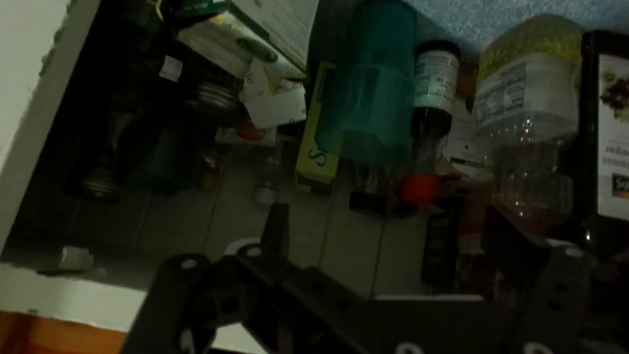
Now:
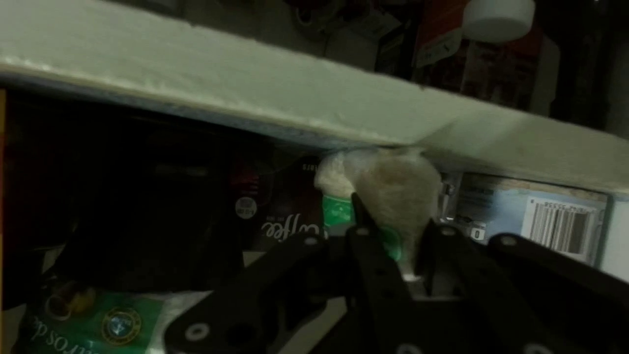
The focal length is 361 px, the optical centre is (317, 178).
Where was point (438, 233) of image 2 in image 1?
on the gripper
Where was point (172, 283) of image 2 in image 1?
out of view
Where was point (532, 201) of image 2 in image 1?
out of view
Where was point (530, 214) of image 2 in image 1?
out of view
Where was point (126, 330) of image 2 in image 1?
out of view
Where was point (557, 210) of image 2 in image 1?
out of view
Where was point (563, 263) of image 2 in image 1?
on the gripper
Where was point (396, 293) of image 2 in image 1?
on the gripper
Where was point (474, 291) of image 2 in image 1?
on the gripper
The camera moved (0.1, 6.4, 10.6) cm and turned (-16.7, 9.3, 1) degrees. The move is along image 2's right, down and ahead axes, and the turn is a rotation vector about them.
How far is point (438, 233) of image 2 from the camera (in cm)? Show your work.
Match in image 1: it moves with the camera, so can't triangulate
Estimated depth ~ 12.7 cm
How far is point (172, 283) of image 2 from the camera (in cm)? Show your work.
Match in image 1: out of view, so can't triangulate
Estimated depth ~ 17.9 cm
